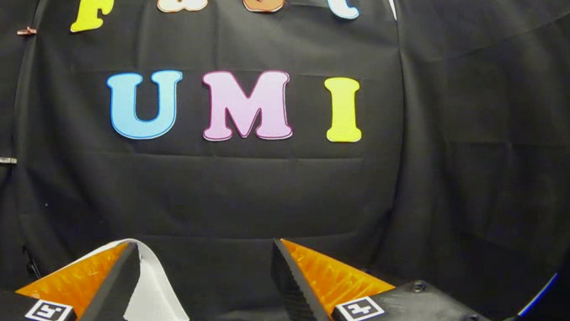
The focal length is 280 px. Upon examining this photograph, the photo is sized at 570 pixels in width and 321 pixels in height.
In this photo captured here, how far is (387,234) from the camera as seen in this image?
1195 mm

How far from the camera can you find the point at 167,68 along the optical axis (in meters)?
1.007

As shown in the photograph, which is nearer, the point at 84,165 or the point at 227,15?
the point at 84,165

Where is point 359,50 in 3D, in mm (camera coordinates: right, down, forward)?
(395, -581, 1216)

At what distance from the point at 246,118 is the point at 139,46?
61.3cm

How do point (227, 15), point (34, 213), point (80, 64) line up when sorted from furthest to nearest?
point (227, 15)
point (80, 64)
point (34, 213)

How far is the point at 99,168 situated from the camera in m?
0.873

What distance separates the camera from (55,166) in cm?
84.3

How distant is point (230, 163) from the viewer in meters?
1.013

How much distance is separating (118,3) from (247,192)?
49.55 inches

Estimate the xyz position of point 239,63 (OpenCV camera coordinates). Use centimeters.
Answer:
(-17.7, -46.7, 108.7)

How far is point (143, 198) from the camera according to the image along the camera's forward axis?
930mm

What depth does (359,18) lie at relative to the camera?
126.0 centimetres

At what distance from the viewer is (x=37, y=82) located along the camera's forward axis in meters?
0.842

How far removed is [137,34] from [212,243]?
3.607 ft

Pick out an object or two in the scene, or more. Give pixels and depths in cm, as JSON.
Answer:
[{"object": "black cloth wall", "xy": [210, 198], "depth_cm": 99.0}]

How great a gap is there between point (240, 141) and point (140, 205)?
478 mm
